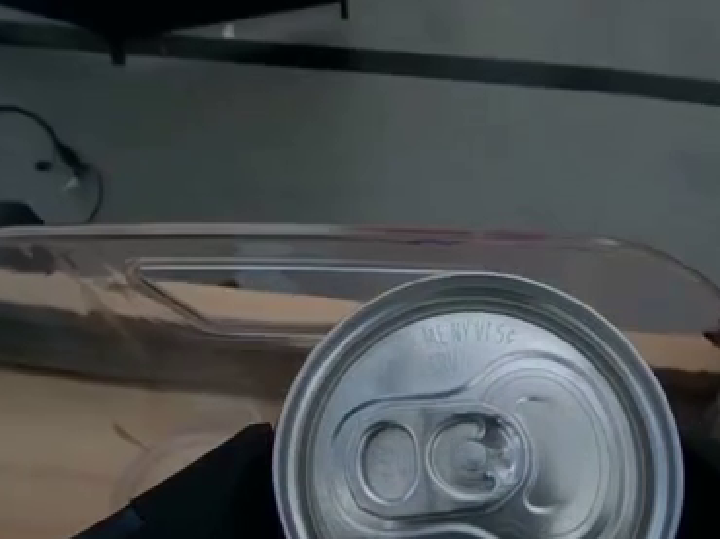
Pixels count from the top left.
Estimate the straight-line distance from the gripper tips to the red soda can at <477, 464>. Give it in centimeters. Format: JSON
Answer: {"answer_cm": 2.1}
